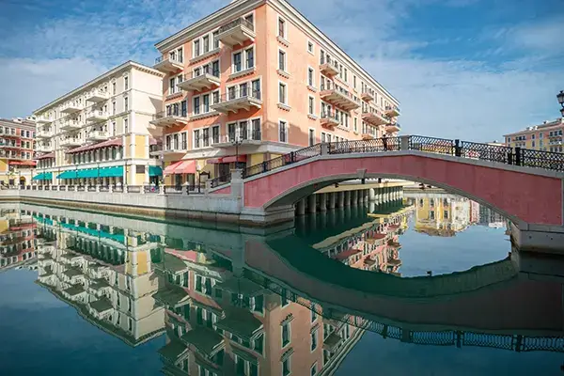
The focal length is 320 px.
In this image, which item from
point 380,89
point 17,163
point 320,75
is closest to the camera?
point 320,75

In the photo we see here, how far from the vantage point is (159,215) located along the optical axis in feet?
89.3

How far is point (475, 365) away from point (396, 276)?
6096 millimetres

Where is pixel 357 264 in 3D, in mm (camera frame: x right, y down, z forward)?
(3423, 3465, 14406)

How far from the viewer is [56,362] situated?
6621 millimetres

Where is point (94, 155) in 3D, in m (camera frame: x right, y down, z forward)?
(-26.42, -4.57, 44.88)

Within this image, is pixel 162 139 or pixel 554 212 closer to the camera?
pixel 554 212

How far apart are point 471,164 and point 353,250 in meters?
7.01

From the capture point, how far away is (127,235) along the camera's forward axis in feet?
69.7

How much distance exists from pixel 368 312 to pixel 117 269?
1072 centimetres

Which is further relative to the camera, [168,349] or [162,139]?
[162,139]

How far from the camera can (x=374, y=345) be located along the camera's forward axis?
7.18m

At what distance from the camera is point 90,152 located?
4569cm

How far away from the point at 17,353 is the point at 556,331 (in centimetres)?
1226

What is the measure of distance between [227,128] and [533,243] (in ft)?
74.5

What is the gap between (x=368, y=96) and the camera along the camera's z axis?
42.8 m

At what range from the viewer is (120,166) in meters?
39.2

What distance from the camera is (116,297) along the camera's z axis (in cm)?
1062

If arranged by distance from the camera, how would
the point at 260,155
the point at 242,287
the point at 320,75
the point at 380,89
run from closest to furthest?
the point at 242,287 < the point at 260,155 < the point at 320,75 < the point at 380,89

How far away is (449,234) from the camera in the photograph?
21.2m

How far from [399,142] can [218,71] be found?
18854 mm

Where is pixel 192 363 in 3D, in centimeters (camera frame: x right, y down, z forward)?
(-188, 367, 666)

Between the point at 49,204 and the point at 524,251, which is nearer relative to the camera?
the point at 524,251
